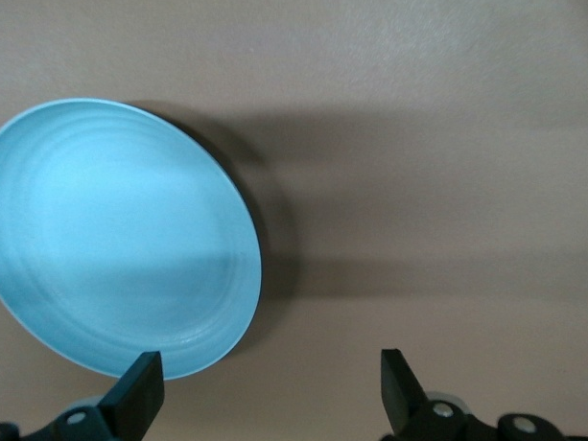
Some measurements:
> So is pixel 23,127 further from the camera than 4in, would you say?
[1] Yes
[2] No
[1] Yes
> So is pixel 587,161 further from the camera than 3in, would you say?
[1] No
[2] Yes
[2] Yes
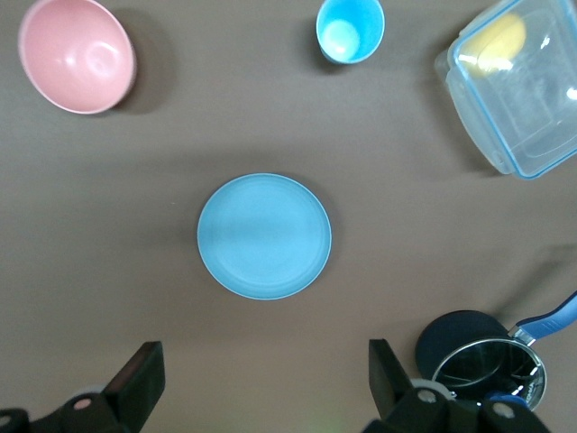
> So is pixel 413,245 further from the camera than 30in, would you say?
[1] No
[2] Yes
[1] No
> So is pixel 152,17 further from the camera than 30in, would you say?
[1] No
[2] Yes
[1] No
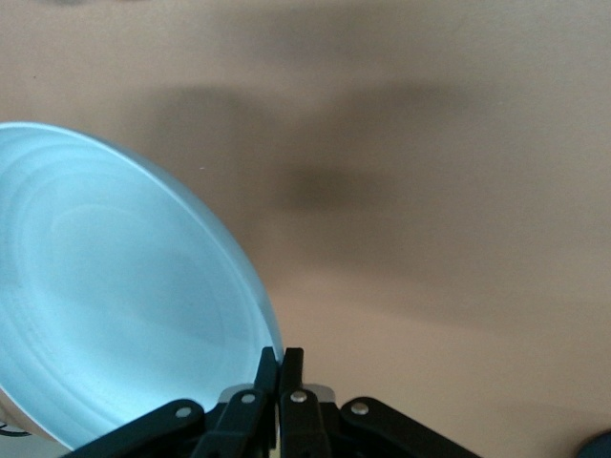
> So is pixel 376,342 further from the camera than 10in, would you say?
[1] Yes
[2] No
[1] Yes
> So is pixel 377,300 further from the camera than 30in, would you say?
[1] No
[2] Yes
[1] No
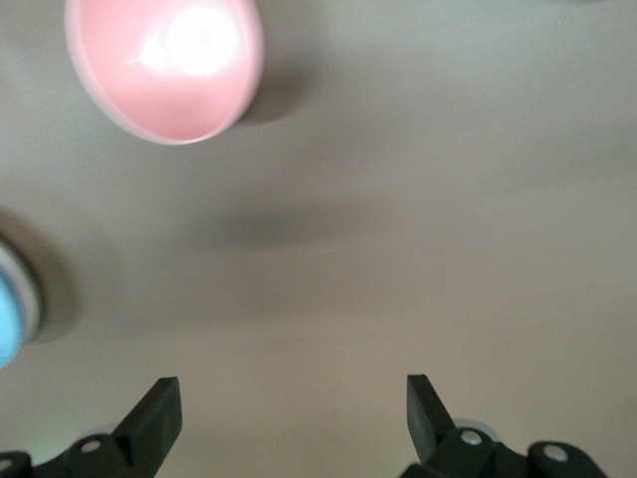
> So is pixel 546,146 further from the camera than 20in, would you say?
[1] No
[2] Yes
[1] No
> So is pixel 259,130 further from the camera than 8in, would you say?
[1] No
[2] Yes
[2] Yes
